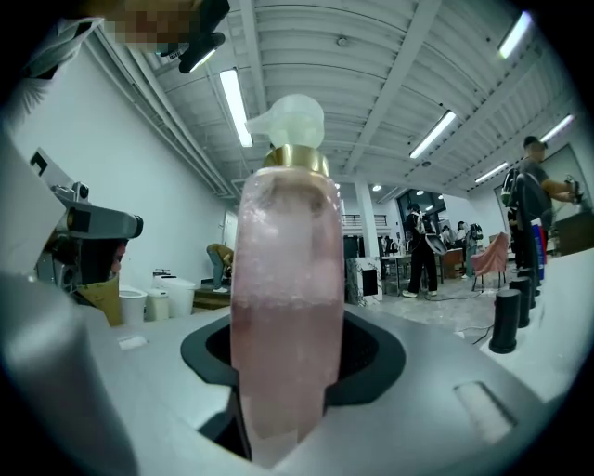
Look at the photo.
(1) Give me the range from the camera to the spot at pixel x=233, y=145. Say it as you would aloud.
Solution: Two hundred sixteen centimetres.
(2) Check which of the spot at pixel x=361, y=148 and the spot at pixel x=238, y=189 is farther from the camera.
Solution: The spot at pixel x=238, y=189.
(3) What's the distance from my viewpoint to the spot at pixel x=216, y=191? Say it as you would aloud.
Solution: Three hundred one centimetres.
(4) the spot at pixel x=238, y=169 further than 100 centimetres from cam
Yes or no?
Solution: Yes.
(5) Estimate the camera's range to the spot at pixel x=196, y=256. Say it as you would aloud.
Solution: Two hundred forty centimetres.
